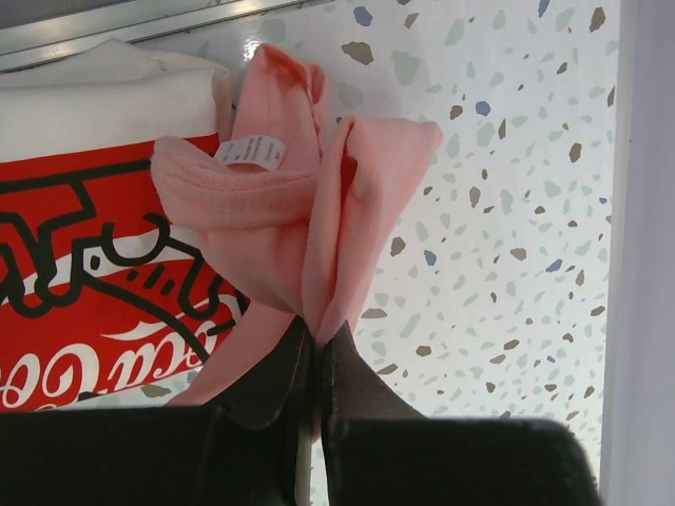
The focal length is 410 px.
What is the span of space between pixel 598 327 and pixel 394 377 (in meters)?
0.269

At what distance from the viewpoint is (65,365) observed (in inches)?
10.70

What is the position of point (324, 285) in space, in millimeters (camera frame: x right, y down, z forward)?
(-6, 9, 130)

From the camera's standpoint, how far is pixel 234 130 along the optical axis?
0.888 ft

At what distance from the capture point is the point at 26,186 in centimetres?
23.7

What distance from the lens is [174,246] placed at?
28.5 centimetres

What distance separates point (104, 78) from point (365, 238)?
207mm

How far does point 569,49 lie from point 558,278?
0.236m

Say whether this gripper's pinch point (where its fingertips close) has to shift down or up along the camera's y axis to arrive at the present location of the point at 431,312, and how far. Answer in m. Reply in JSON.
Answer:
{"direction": "down", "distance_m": 0.035}

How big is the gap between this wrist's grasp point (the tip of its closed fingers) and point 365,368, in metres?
0.055

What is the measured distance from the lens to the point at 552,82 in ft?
1.226

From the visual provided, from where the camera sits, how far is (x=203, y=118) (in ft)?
0.826

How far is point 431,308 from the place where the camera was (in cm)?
43.1

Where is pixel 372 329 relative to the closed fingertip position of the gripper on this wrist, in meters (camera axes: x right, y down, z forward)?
(0.037, 0.050, 0.273)

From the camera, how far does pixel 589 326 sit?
500 mm

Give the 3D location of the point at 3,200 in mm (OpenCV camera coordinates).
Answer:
(-199, -33, 237)

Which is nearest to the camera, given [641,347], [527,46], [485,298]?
[527,46]

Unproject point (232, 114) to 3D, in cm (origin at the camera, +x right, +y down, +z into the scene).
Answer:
(-7.8, -9.9, 28.5)

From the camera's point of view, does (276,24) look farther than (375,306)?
No

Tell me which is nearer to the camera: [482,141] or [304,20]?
[304,20]

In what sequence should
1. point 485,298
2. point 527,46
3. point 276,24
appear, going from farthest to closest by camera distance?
point 485,298
point 527,46
point 276,24

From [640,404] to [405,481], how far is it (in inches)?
25.13

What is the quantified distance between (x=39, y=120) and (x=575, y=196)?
0.457m

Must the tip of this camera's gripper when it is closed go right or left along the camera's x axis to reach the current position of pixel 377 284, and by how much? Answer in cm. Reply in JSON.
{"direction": "right", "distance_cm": 4.0}

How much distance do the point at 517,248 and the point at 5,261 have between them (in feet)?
1.411

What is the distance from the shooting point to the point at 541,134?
0.390 meters
